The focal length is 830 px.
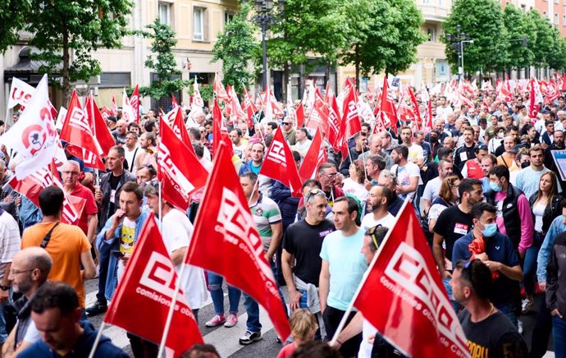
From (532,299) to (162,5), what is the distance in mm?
32415

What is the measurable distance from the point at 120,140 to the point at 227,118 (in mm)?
8147

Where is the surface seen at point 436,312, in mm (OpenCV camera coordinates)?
(854, 740, 4609)

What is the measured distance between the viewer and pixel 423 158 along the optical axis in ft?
46.3

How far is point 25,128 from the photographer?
9688mm

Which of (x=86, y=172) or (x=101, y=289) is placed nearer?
(x=101, y=289)

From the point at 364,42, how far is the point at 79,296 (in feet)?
135

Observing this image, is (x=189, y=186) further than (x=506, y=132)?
No

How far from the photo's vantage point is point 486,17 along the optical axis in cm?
6431

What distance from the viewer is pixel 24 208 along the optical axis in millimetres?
9922

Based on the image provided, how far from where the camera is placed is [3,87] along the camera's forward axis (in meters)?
29.0

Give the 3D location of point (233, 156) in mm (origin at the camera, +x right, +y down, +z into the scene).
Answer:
(-777, -353, 12992)

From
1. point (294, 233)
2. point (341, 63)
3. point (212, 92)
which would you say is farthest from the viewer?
point (341, 63)

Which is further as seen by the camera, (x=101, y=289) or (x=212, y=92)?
(x=212, y=92)

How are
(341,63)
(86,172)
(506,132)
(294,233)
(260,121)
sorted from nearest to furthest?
1. (294,233)
2. (86,172)
3. (506,132)
4. (260,121)
5. (341,63)

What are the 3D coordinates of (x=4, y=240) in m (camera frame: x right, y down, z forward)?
(-2.33, 0.51, 6.95)

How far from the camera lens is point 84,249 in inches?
261

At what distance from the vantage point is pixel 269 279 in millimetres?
5055

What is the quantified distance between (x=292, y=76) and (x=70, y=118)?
38005 mm

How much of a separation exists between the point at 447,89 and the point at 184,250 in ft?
82.9

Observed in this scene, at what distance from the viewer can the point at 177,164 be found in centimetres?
866

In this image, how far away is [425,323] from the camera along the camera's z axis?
4520 millimetres

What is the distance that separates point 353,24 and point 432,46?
3199 centimetres
